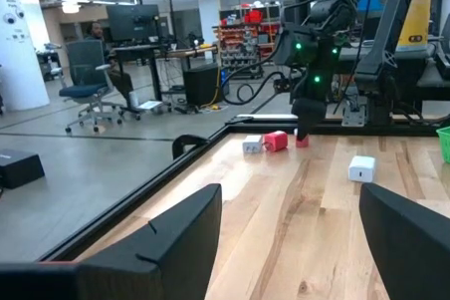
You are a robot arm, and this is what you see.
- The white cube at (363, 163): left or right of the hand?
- right
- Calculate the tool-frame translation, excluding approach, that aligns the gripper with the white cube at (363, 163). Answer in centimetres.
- right: 15.1 cm, down: 16.1 cm
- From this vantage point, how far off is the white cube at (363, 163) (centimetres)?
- 52.2 cm
